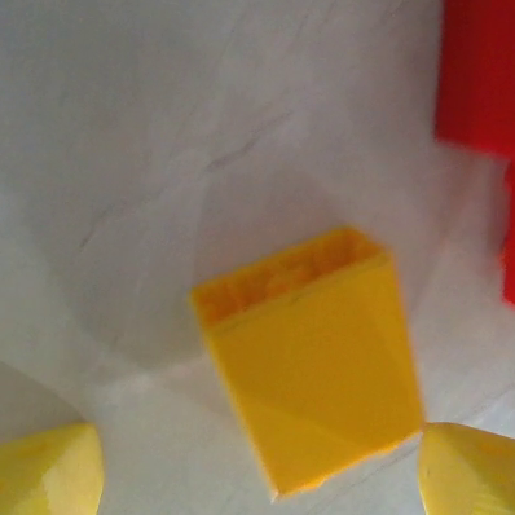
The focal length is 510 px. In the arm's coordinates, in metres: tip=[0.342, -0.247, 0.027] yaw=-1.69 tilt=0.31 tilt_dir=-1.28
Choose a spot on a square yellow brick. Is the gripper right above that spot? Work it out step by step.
Square yellow brick: pixel (306, 333)
Spot straight below the gripper: (260, 450)
Error right in the picture: about 0.005 m
Error up in the picture: about 0.027 m
Picture right, in the arm's axes = (cos(yaw), sin(yaw)) = (cos(-1.69), sin(-1.69)) = (-0.119, -0.993)
Picture up, in the arm's axes = (-sin(yaw), cos(yaw)) = (0.993, -0.119)
Move = error right * picture right + error up * picture up = 0.005 * (-0.119, -0.993) + 0.027 * (0.993, -0.119) = (0.026, -0.008) m
New position = tip + move = (0.342, -0.247) + (0.026, -0.008) = (0.368, -0.255) m
Length of the move = sqrt(0.026^2 + (-0.008)^2) = 0.027 m
Lined up (within 0.02 m)? 0.027 >= 0.02, so no
